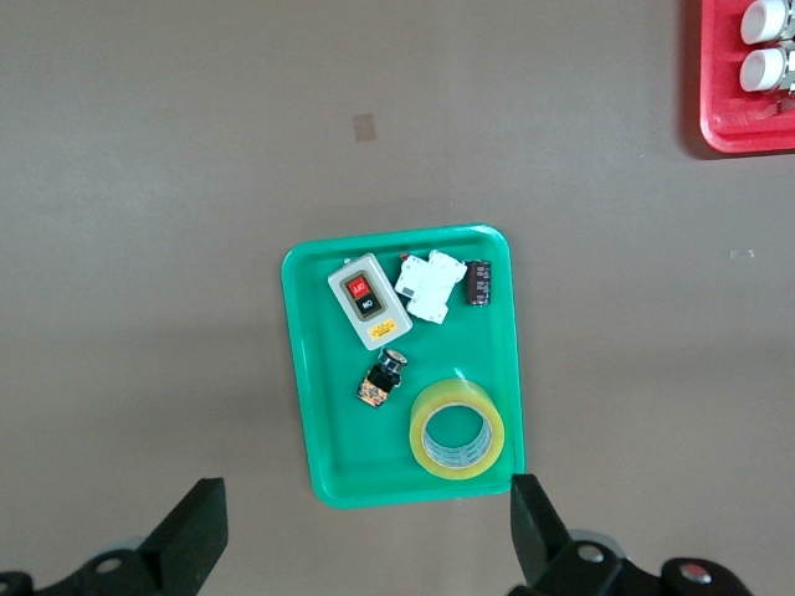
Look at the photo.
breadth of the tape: 0.109 m
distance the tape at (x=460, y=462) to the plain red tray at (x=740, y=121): 0.519 m
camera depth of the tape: 0.578 m
